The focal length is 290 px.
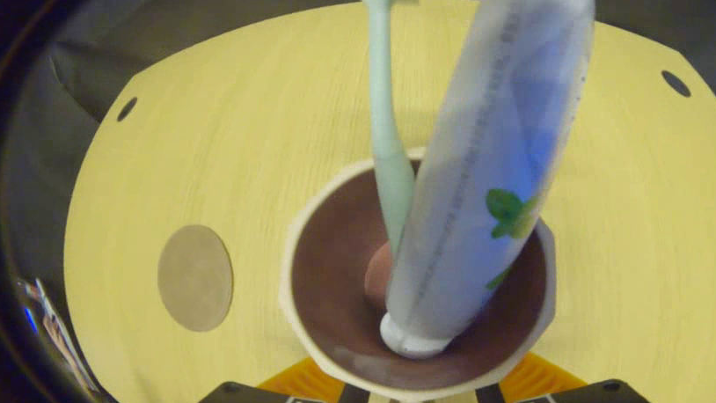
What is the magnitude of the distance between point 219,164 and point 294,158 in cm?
7.6

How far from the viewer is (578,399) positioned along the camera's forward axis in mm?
44

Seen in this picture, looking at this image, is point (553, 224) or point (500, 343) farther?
point (553, 224)

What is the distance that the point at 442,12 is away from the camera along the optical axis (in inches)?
9.53

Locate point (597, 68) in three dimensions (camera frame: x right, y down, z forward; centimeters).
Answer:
(23.5, -16.7, 17.9)

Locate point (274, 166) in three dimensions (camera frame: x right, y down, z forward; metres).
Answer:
(-0.064, -0.030, 0.207)

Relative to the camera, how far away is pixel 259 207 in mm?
198

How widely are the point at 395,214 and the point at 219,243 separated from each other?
16.9 centimetres

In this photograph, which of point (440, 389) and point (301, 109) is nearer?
point (440, 389)

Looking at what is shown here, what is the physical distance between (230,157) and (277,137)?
4.8 centimetres

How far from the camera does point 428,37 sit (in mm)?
227

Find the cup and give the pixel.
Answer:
(331, 280)

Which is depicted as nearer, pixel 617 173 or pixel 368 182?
pixel 368 182

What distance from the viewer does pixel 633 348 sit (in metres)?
0.100

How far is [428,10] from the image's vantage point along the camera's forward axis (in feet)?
0.813

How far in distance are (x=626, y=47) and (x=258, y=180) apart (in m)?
0.465

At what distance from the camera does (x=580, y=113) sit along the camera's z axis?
0.169m

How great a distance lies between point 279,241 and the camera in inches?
7.34
